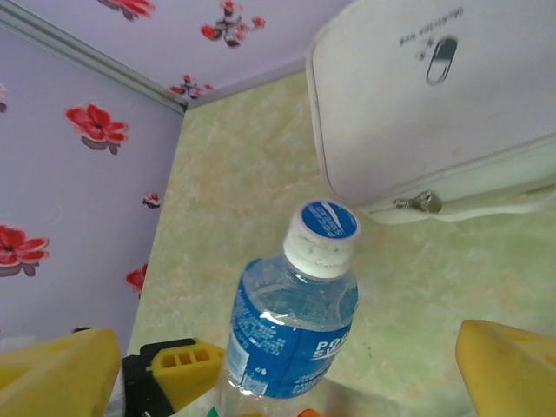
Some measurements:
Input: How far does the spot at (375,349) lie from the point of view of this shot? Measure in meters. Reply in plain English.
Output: The spot at (375,349) has a depth from the camera of 0.34 m.
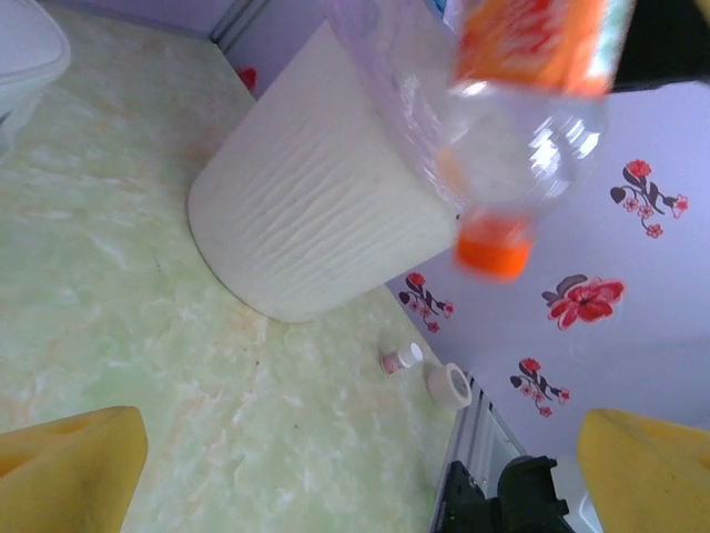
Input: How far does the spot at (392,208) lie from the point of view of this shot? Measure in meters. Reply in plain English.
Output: The spot at (392,208) has a depth from the camera of 0.35 m.
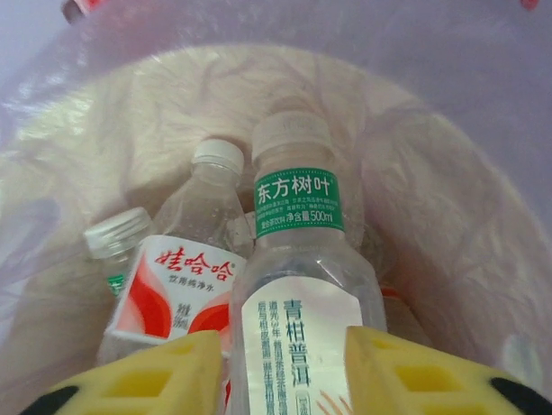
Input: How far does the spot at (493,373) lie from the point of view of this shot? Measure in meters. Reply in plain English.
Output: The spot at (493,373) has a depth from the camera of 0.07 m.
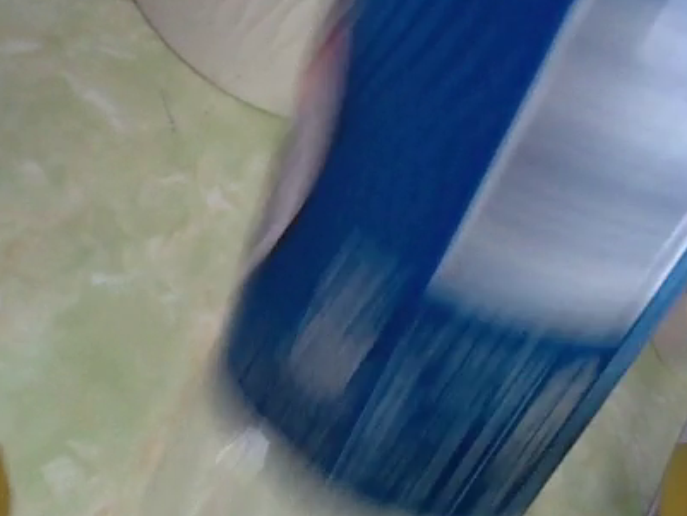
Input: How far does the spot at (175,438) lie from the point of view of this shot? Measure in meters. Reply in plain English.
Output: The spot at (175,438) has a depth from the camera of 0.31 m.
